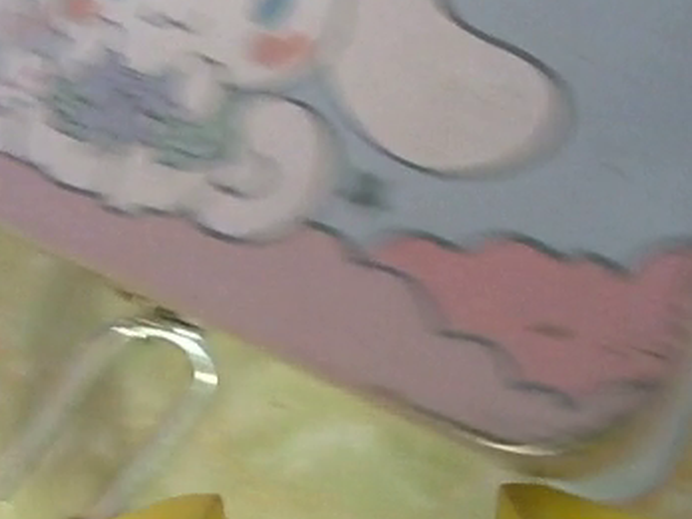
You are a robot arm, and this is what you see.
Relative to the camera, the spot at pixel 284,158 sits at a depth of 101 millimetres.
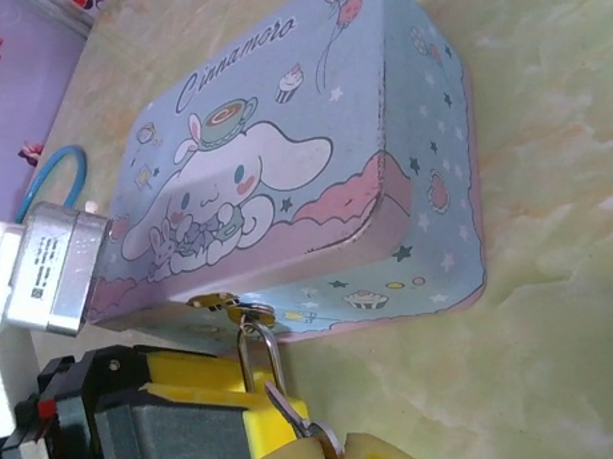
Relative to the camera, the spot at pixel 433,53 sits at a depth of 210 millimetres.
